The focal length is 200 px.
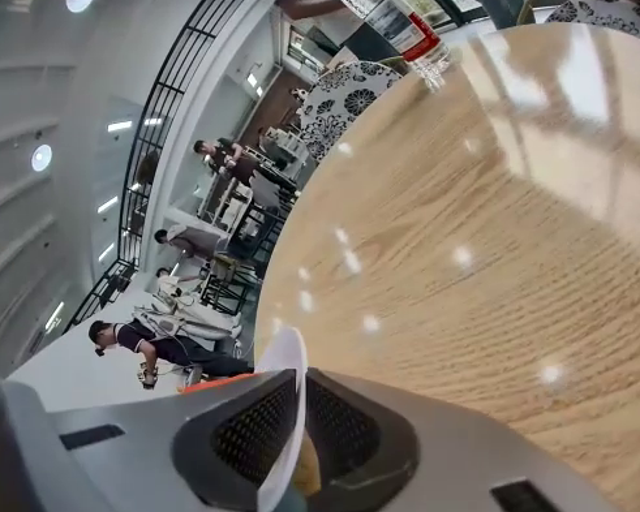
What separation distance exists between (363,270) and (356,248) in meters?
0.029

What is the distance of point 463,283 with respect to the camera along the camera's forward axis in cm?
9.7

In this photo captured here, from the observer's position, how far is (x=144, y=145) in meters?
2.954

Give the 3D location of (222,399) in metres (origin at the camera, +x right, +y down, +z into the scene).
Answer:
(-0.037, 0.056, 0.060)

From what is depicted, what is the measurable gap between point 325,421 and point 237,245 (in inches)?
86.07

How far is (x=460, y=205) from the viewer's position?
0.389 ft

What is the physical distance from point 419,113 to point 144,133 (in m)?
5.125

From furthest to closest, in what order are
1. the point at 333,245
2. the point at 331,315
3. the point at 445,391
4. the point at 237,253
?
the point at 237,253 > the point at 333,245 > the point at 331,315 > the point at 445,391

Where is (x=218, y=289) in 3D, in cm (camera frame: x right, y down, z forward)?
(-164.6, 53.5, 292.3)

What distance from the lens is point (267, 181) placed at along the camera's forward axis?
88.69 inches

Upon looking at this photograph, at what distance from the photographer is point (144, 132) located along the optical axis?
2829 mm

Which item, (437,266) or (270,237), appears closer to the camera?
(437,266)

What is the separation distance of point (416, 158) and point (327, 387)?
0.668 feet

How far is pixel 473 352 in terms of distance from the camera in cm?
7.6

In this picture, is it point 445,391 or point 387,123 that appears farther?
point 387,123

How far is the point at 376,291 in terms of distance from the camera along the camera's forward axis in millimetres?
145

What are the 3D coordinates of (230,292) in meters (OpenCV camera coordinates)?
(-1.478, 0.589, 3.012)

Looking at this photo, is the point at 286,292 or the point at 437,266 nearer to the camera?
the point at 437,266

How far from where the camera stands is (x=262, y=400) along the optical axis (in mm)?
71

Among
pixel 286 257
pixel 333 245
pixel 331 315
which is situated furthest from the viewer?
pixel 286 257

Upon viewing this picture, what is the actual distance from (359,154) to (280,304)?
0.819 feet

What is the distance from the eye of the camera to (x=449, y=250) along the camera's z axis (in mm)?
113

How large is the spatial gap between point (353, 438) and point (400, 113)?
34.2cm
